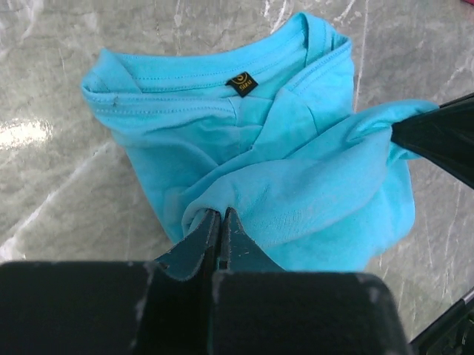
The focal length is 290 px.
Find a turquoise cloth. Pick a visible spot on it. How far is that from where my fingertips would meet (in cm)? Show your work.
Where the fingertips would meet: pixel (224, 213), depth: about 14.9 cm
Turquoise cloth: pixel (312, 173), depth: about 17.4 cm
Forward = object depth - fingertip depth = 17.4 - 14.9 = 2.5 cm
Right of the fingertips: about 5.2 cm
Down from the fingertips: about -2.1 cm
Distance = sqrt(forward^2 + right^2 + down^2) = sqrt(2.5^2 + 5.2^2 + (-2.1)^2) = 6.1 cm
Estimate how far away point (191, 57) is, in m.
0.20
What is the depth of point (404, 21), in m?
0.31
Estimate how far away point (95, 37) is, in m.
0.17
